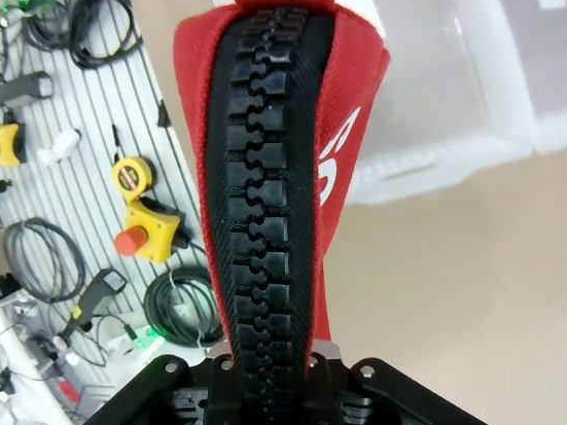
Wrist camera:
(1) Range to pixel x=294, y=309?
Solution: 7.9 centimeters
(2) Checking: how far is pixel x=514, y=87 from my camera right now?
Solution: 25.0 centimeters
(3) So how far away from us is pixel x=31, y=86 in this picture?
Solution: 51.8 centimeters
